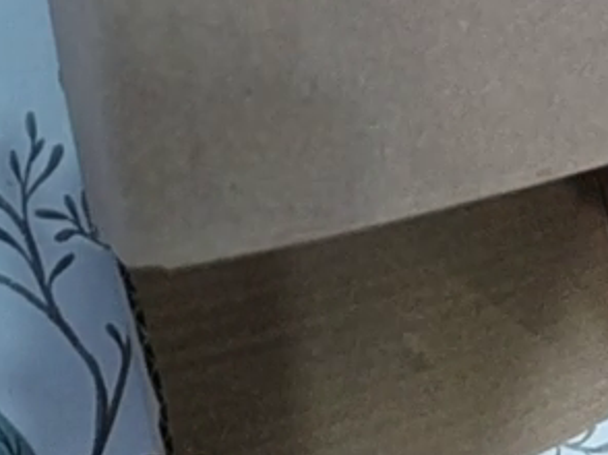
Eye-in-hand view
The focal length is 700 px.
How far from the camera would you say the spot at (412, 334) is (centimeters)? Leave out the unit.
13.0
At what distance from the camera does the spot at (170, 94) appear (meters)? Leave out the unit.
0.061
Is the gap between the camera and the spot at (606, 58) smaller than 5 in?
yes
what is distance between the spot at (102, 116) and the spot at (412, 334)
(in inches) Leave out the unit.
3.3
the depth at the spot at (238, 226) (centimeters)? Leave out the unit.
6.4
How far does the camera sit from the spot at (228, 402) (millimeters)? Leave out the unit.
118
